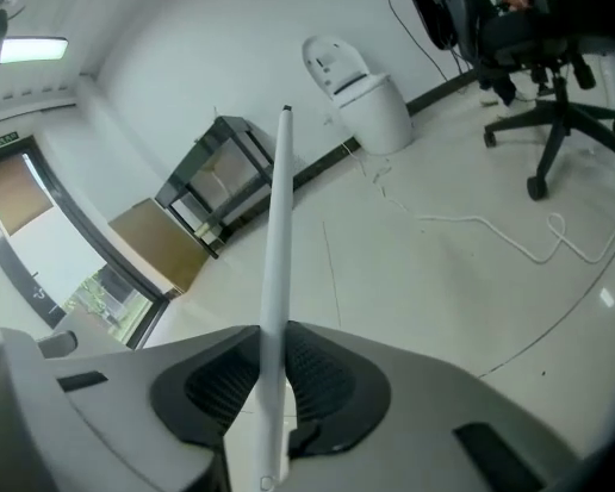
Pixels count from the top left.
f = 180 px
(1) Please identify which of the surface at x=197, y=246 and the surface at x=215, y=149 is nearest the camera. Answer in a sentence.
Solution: From the camera's viewpoint, the closer of the surface at x=197, y=246 and the surface at x=215, y=149 is the surface at x=215, y=149.
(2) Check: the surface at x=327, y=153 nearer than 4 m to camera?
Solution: yes
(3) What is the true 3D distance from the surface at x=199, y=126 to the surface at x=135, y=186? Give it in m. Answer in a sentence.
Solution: Going straight from the surface at x=199, y=126 to the surface at x=135, y=186 covers 1.03 m.
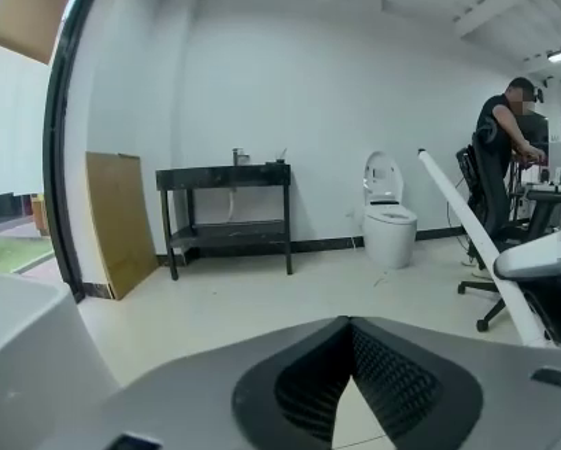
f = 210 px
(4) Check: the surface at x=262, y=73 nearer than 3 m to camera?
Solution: yes
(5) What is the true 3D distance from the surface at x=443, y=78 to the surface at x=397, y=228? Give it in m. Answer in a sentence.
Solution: Going straight from the surface at x=443, y=78 to the surface at x=397, y=228 covers 2.02 m.
